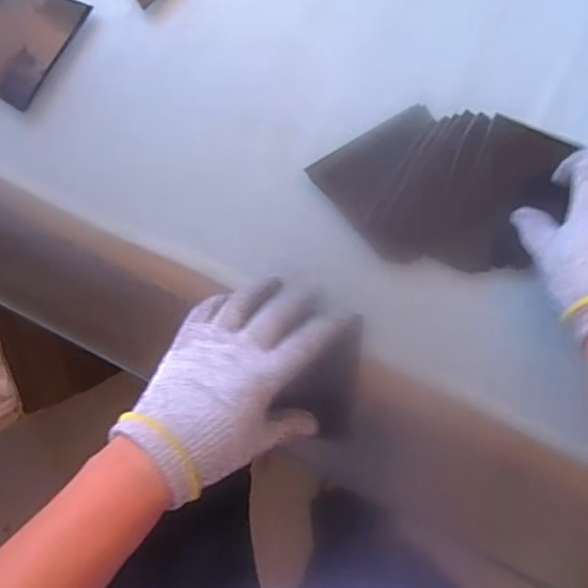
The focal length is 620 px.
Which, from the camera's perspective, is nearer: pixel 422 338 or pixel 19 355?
pixel 422 338

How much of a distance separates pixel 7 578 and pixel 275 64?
400 millimetres

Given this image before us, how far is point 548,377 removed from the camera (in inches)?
19.01

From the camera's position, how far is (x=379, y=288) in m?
0.50

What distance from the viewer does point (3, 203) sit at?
0.50 meters

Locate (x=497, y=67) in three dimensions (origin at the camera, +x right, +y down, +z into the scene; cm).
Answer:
(16.0, -17.9, 49.1)

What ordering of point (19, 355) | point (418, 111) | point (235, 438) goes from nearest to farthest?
point (235, 438) < point (418, 111) < point (19, 355)

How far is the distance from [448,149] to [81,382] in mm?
634

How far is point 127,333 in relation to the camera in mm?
487

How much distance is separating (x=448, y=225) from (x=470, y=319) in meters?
0.08

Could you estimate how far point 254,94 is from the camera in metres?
0.50

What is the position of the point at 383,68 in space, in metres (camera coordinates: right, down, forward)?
(0.072, -0.184, 0.500)

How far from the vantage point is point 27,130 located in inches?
19.32

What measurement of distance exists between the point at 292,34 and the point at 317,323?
240 millimetres

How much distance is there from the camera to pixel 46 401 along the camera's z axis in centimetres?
83.5

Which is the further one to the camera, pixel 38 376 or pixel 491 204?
pixel 38 376

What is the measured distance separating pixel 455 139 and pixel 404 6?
12.4 cm

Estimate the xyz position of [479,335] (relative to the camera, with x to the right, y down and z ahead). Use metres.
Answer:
(0.144, 0.031, 0.499)

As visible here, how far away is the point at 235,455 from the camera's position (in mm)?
405

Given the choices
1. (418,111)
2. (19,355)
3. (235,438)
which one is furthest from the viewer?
(19,355)

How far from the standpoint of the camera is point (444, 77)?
1.628ft

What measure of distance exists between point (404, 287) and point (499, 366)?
94mm

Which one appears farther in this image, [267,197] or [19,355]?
[19,355]
